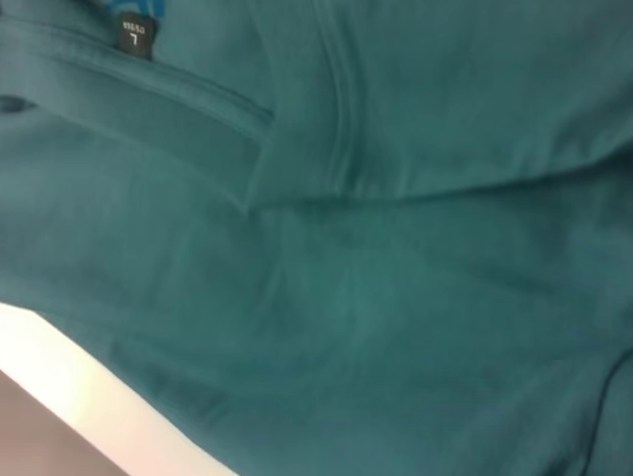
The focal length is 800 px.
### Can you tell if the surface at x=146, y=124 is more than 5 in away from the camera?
Yes

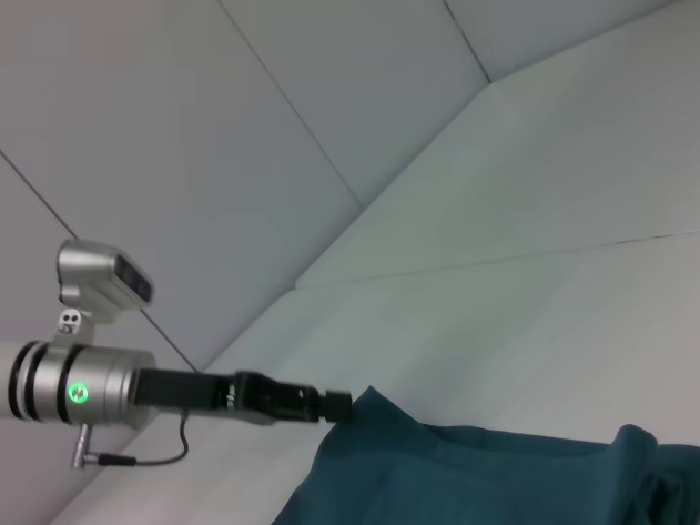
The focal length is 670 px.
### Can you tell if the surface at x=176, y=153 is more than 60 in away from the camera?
No

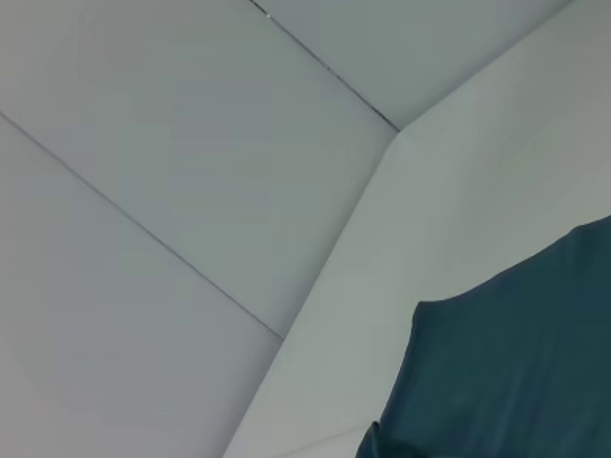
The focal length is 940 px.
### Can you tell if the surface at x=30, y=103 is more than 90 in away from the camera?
No

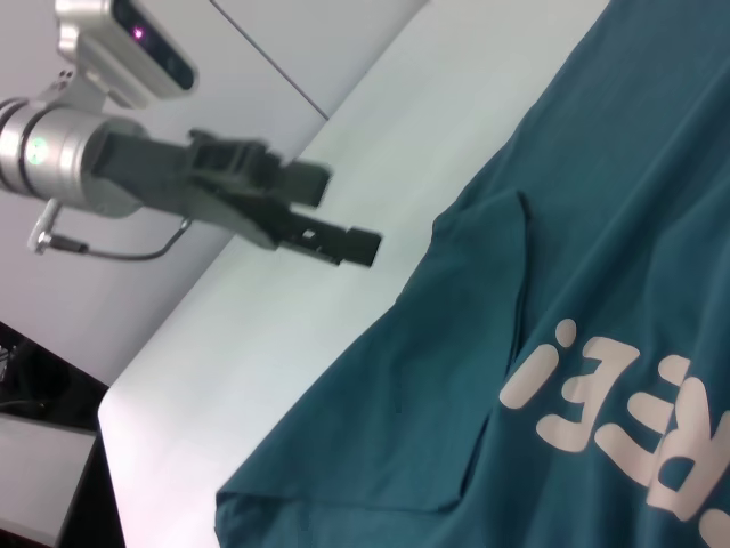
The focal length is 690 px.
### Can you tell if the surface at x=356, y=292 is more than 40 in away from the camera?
No

